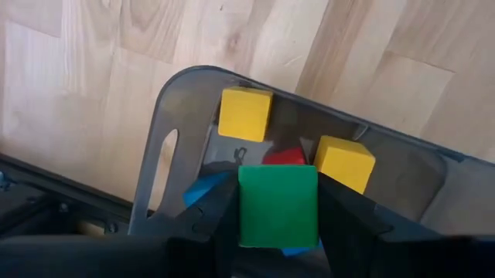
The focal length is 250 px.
Does the width of the green cube at [279, 186] exceed 1.1cm?
a: No
b: Yes

b

I need to know whether the yellow cube at [246, 101] is too wide for fingers that open to 6.4cm. Is it?
a: No
b: Yes

a

Ignoring left and right, is the yellow cube at [246, 101] up or down from the green cube at [279, 186] in the picture?
a: down
b: up

b

Using the yellow cube at [246, 101] as the baseline, is the green cube at [279, 186] closer to the camera or farther from it?
a: closer
b: farther

a

